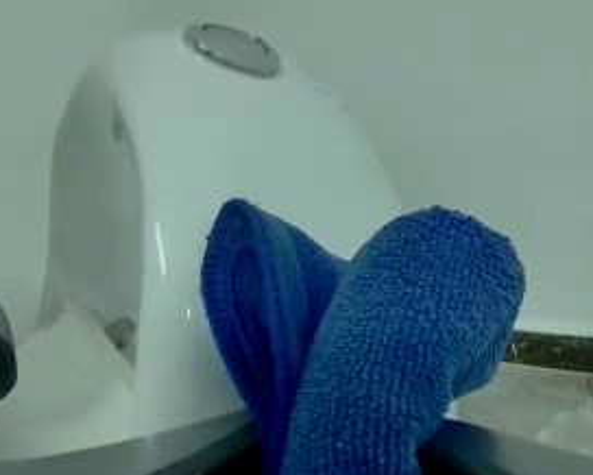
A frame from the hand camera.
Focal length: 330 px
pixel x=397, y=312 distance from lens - 7.1 centimeters.
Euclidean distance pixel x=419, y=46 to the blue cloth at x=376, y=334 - 39.8 centimeters.
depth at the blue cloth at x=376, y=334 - 6.8 centimeters.
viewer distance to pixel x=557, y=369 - 44.0 centimeters.
